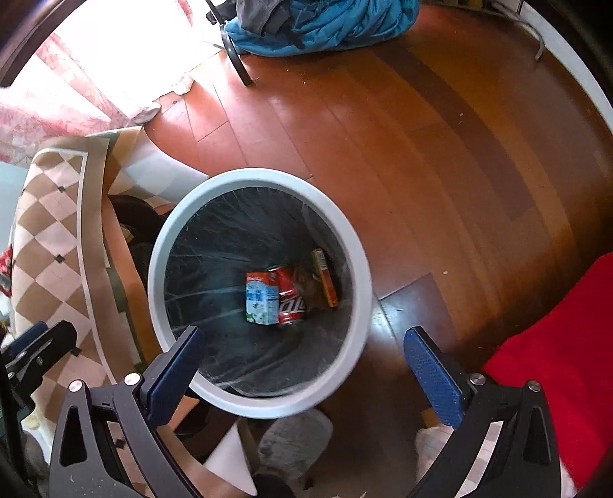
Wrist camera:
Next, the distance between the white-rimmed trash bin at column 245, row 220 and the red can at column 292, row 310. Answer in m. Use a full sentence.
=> The distance separating the white-rimmed trash bin at column 245, row 220 and the red can at column 292, row 310 is roughly 0.181 m.
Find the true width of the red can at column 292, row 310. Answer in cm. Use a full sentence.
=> The estimated width of the red can at column 292, row 310 is 4.9 cm.
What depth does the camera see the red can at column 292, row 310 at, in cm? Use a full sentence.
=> In this image, the depth of the red can at column 292, row 310 is roughly 40.4 cm.
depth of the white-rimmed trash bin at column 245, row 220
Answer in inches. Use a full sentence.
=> The white-rimmed trash bin at column 245, row 220 has a depth from the camera of 12.0 in.
